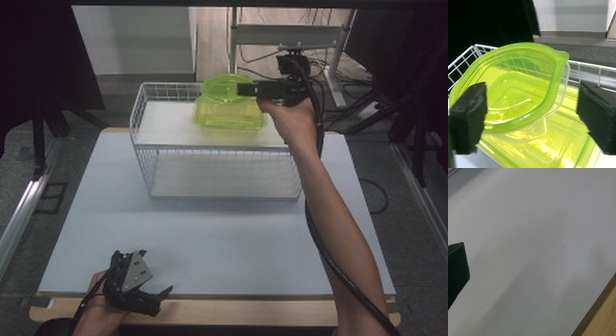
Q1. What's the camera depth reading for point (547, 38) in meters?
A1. 1.92 metres

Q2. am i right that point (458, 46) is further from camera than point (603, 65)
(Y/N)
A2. N

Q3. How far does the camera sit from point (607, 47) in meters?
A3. 1.57 metres

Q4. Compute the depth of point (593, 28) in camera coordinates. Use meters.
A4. 1.68 metres

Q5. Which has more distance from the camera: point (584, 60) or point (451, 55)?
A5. point (584, 60)

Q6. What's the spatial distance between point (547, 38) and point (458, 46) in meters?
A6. 1.13 metres

